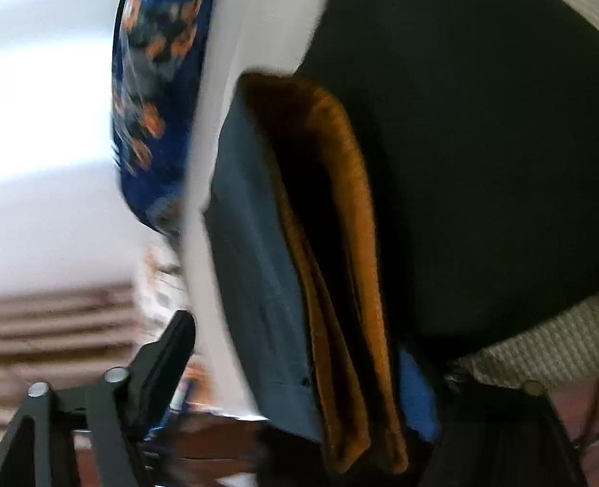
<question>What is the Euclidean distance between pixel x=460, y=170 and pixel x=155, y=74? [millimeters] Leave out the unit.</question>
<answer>504</answer>
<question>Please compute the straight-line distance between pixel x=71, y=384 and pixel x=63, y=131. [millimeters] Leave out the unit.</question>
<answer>1002</answer>
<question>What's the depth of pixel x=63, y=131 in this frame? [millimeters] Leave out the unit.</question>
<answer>524</answer>
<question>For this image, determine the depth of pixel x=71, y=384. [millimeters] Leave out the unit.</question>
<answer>851</answer>
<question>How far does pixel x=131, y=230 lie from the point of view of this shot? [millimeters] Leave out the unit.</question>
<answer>939</answer>
